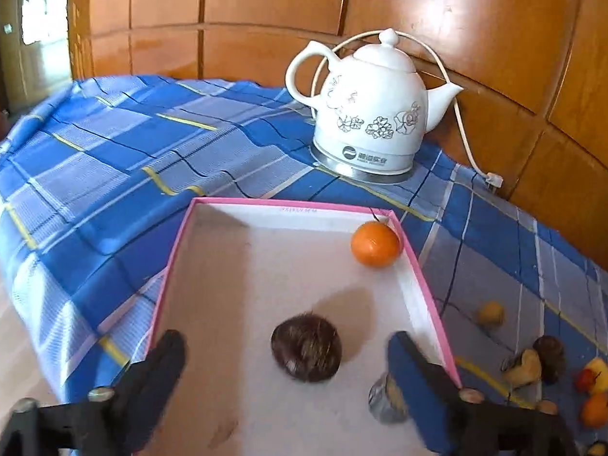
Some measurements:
First claim: the dark fruit located at (305,343) is closer to the camera than the white kettle. Second claim: the white kettle is closer to the camera than the dark fruit located at (305,343). Which should be rejected, the second claim or the first claim?
Answer:
The second claim
With y measured upward from the image's bottom edge, is the y of the orange located at (374,244) less than the y of the white kettle?
Answer:
Yes
